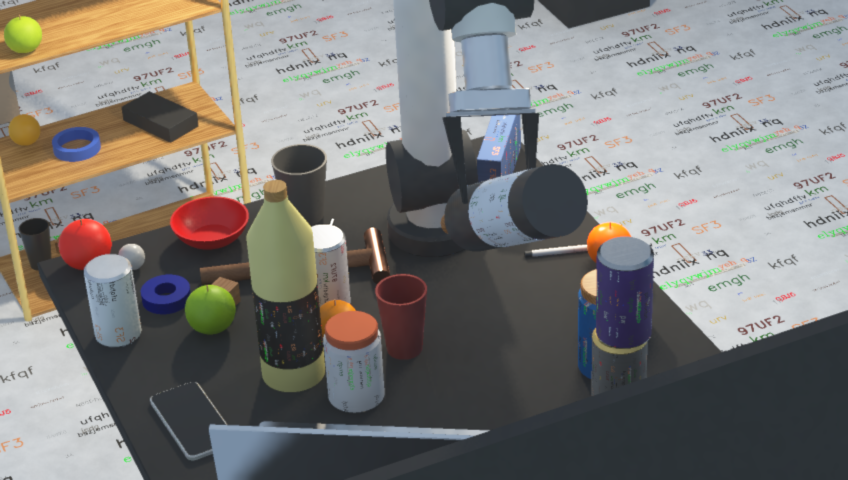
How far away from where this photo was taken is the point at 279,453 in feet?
7.67

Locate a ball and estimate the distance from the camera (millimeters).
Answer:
(133, 255), 2917 millimeters

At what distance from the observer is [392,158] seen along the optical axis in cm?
289.9

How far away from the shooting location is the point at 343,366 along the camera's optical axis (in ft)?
8.53

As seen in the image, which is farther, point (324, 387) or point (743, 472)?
point (324, 387)

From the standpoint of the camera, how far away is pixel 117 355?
9.106 feet

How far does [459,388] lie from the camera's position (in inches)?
105.71

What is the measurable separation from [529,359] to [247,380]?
392 millimetres

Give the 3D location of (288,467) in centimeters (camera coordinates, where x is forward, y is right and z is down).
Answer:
(235.4, -16.3, 27.3)

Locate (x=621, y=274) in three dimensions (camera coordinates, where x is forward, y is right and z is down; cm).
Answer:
(224.7, 22.6, 4.0)

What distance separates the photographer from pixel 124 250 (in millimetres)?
2920

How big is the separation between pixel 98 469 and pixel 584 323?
1.45 meters

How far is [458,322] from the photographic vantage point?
2.81 metres

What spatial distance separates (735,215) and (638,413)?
2.34 meters

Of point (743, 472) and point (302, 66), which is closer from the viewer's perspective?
point (743, 472)

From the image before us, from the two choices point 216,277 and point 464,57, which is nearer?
point 464,57

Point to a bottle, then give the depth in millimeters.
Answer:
(285, 294), 2597 millimeters

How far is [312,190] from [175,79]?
81.41 inches

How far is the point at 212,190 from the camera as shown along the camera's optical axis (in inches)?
178.06
